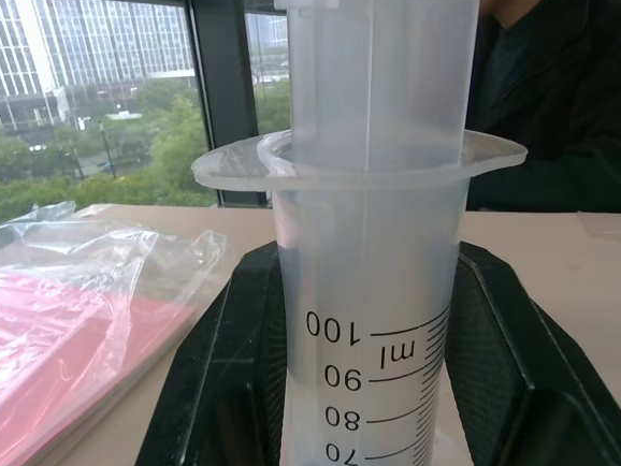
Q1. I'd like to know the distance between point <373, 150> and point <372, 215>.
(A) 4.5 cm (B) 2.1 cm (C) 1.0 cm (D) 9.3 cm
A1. (C) 1.0 cm

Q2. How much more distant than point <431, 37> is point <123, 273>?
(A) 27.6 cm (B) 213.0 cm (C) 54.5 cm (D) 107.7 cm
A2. (A) 27.6 cm

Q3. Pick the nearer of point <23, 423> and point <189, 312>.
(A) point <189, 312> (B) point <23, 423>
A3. (B) point <23, 423>

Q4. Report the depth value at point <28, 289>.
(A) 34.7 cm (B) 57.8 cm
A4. (A) 34.7 cm

